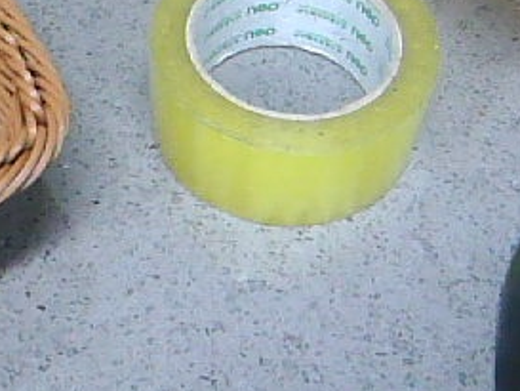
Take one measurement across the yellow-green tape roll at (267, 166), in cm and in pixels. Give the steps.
True size ≈ 10.3 cm
Edge pixels: (153, 82), (435, 82)
Size in the image = 435 − 153 = 282 px
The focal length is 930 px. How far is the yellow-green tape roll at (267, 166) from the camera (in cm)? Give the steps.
Depth = focal length × true size ÷ size in the image = 930 × 10.3 ÷ 282 = 34.0 cm
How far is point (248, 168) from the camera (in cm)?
33.2
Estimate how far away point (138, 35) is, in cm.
41.3
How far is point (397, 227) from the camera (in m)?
0.359
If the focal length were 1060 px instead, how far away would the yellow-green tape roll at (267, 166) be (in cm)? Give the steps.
Depth = focal length × true size ÷ size in the image = 1060 × 10.3 ÷ 282 = 38.7 cm
